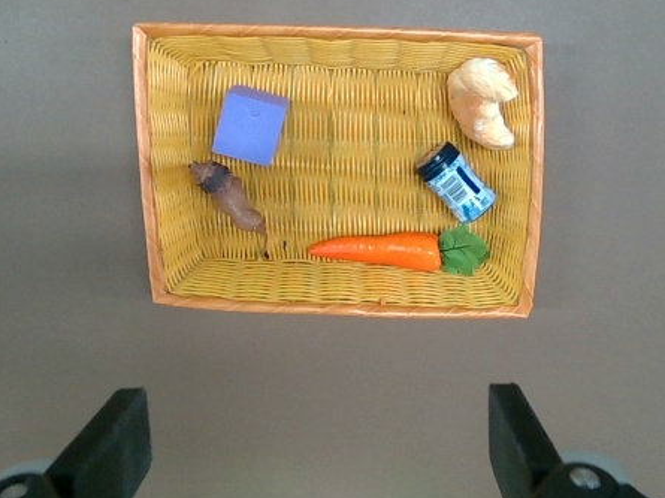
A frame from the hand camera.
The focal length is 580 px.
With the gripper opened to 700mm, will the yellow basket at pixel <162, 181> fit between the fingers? yes
